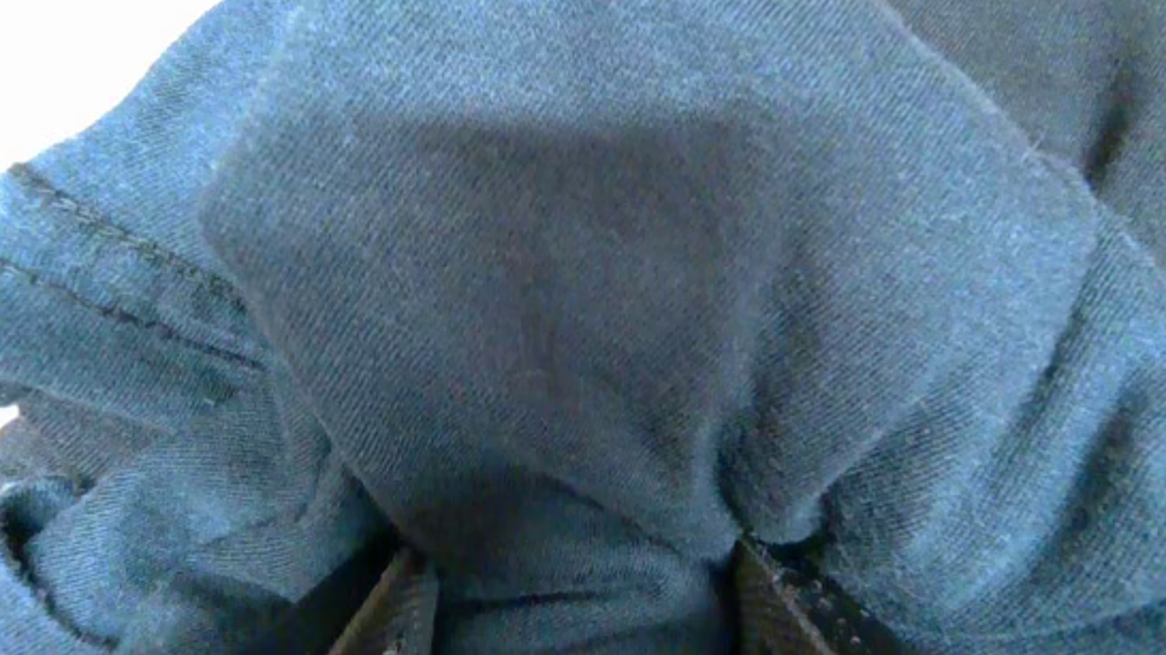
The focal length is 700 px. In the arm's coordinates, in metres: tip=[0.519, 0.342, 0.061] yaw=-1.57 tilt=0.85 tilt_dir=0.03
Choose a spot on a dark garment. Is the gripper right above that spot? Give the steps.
Dark garment: at (594, 248)
Going straight down, the gripper lands at: (582, 556)
Error right in the picture ~ 0.002 m
Error up in the picture ~ 0.030 m
Picture right, in the arm's axes = (cos(yaw), sin(yaw)) = (cos(-1.57), sin(-1.57)) = (0.001, -1.000)
Picture up, in the arm's axes = (-sin(yaw), cos(yaw)) = (1.000, 0.001)
Move = error right * picture right + error up * picture up = 0.002 * (0.001, -1.000) + 0.030 * (1.000, 0.001) = (0.030, -0.002) m
Target = tip + move = (0.519, 0.342) + (0.030, -0.002) = (0.549, 0.340) m
Distance to move = sqrt(0.030**2 + (-0.002)**2) = 0.030 m
Lined up (within 0.02 m)? 0.030 >= 0.02, so no
